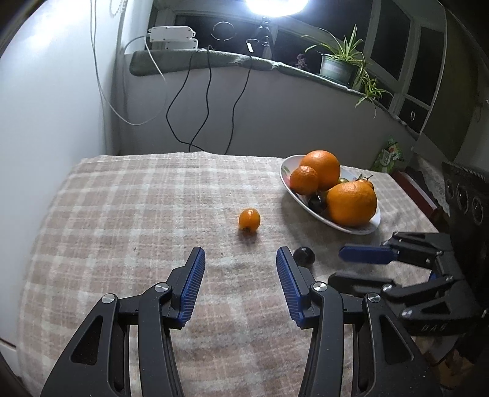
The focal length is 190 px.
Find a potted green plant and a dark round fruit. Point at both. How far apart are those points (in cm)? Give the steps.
Potted green plant: pixel (343, 66), depth ~ 50.4 cm
Dark round fruit: pixel (316, 203), depth ~ 22.9 cm
Offset across the image ~ 60.7 cm
Depth offset = 50.4 - 22.9 = 27.5 cm
Distance = sqrt(offset across the image**2 + depth offset**2) = sqrt(60.7**2 + 27.5**2) = 66.6 cm
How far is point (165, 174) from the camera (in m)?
0.260
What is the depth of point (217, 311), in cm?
13.9
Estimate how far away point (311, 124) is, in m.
0.622
